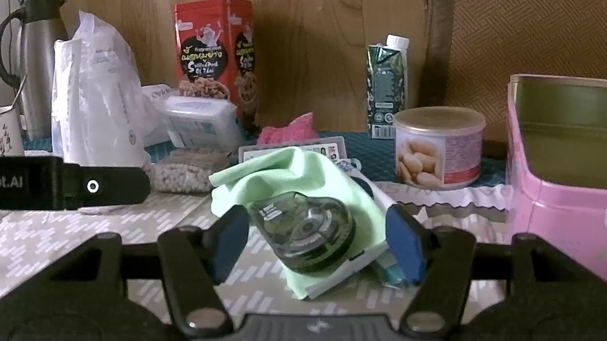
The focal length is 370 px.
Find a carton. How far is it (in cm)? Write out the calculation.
Location: (388, 89)
Edge pixels: (366, 86), (407, 88)
Apparent span = √((407 − 366)² + (88 − 86)²) = 41 px
Physical span ≈ 5.2 cm
Depth = focal length × physical span / apparent span = 370 × 5.2 / 41 = 46.9 cm
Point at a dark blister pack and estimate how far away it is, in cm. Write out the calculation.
Location: (306, 238)
Edge pixels: (272, 248), (341, 201)
Apparent span = √((341 − 272)² + (248 − 201)²) = 83 px
Physical span ≈ 4.8 cm
Depth = focal length × physical span / apparent span = 370 × 4.8 / 83 = 21.4 cm
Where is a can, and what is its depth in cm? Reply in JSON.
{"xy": [440, 148], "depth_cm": 29.1}
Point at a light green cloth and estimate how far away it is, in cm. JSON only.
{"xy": [286, 176], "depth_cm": 25.4}
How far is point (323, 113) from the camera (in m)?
0.556
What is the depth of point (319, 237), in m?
0.190
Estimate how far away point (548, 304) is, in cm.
5.3
